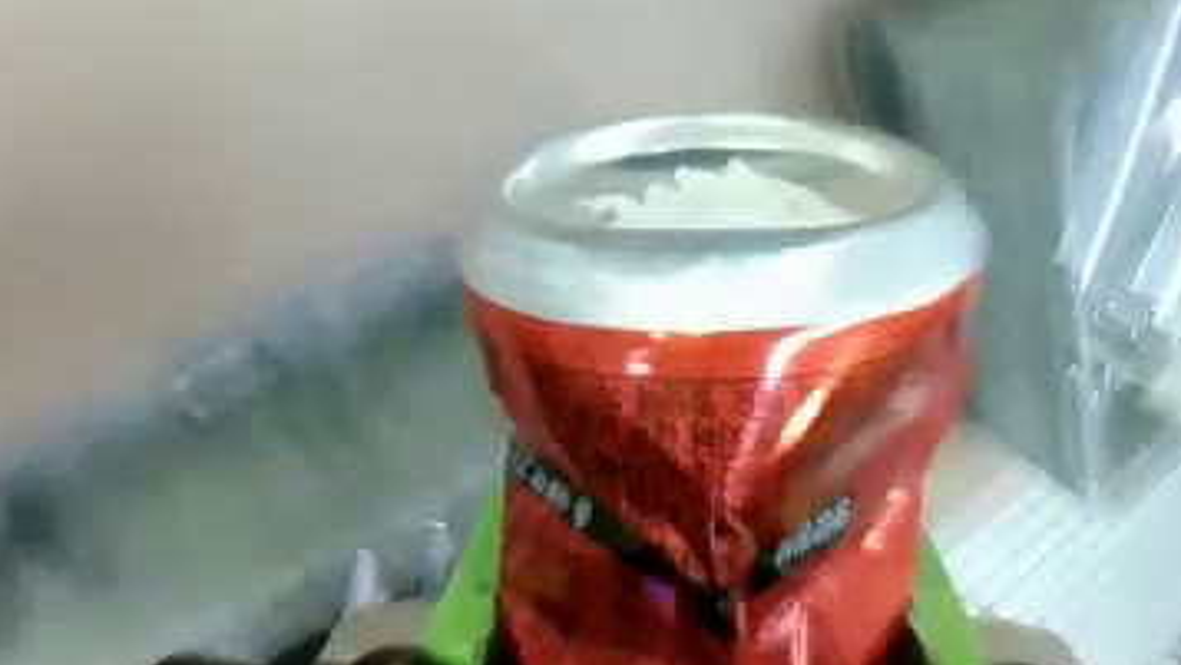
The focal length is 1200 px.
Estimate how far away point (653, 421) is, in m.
0.101
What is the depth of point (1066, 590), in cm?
86.0
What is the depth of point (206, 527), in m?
0.315
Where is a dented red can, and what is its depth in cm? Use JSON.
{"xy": [722, 306], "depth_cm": 9.8}
